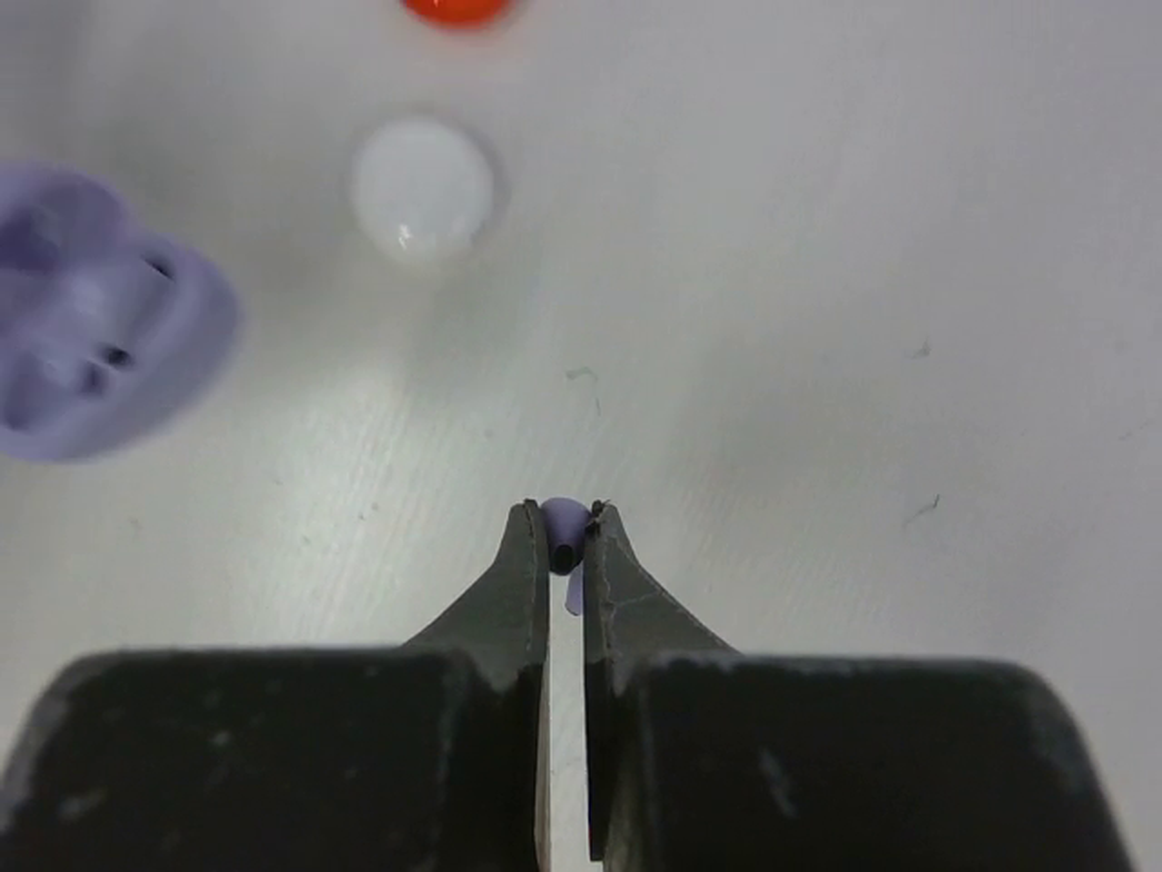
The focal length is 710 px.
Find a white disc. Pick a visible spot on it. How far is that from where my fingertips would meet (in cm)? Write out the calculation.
Where the fingertips would meet: pixel (572, 518), depth ≈ 14.9 cm
White disc: pixel (422, 182), depth ≈ 24.0 cm
Forward = object depth − fingertip depth = 24.0 − 14.9 = 9.1 cm
Right of the fingertips ≈ -5.2 cm
Down from the fingertips ≈ -10.4 cm
Total distance = √(forward² + right² + down²) = √(9.1² + (-5.2)² + (-10.4)²) = 14.8 cm
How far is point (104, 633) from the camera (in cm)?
26.9
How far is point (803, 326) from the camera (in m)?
0.257
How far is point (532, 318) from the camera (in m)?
0.259
